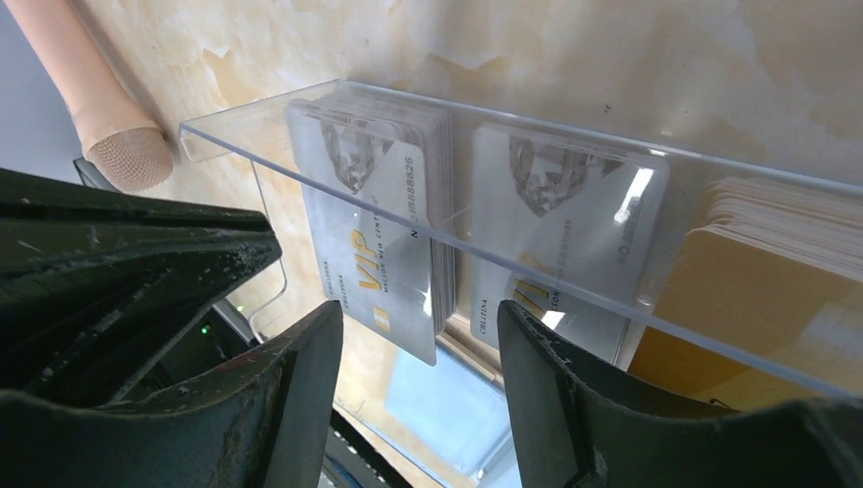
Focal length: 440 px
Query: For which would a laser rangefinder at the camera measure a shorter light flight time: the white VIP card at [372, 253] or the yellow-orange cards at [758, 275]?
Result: the yellow-orange cards
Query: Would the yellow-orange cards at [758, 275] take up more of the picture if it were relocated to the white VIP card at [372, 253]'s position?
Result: no
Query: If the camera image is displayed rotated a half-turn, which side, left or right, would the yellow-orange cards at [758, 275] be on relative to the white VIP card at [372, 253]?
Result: left
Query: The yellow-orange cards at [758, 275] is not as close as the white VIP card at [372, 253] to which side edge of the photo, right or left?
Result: left
